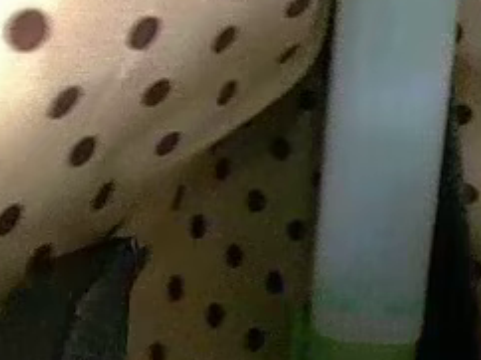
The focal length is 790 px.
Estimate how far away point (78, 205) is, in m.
0.088
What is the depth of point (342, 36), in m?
0.107
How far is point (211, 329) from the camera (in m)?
0.125
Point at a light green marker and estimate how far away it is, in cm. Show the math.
Pixel: (370, 174)
Edge pixels: (325, 127), (444, 141)
Size in the image = sqrt((444 - 325)^2 + (141 - 127)^2) = 120 px
Actual size: about 1.7 cm
Distance = focal length * actual size / size in the image = 790 * 1.7 / 120 = 11.2 cm
